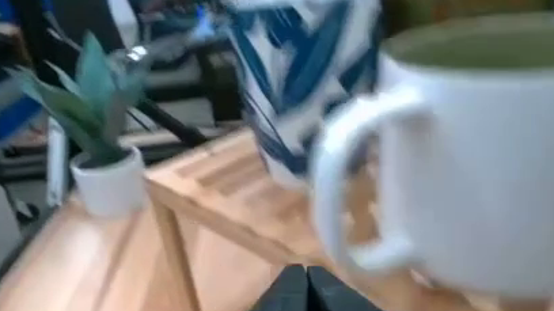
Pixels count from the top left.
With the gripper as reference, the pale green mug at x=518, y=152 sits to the right.
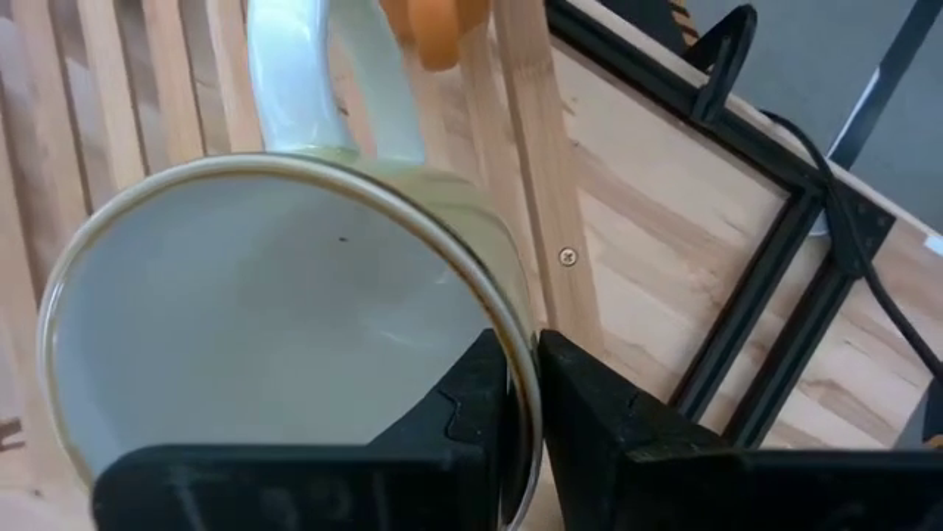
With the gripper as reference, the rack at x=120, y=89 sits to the left.
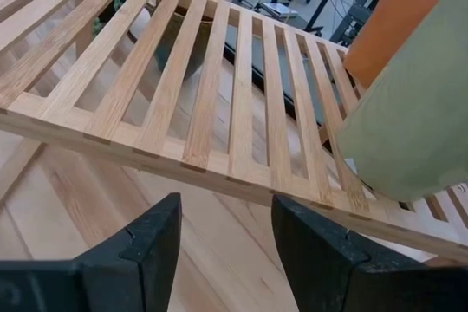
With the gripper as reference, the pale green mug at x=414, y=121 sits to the right.
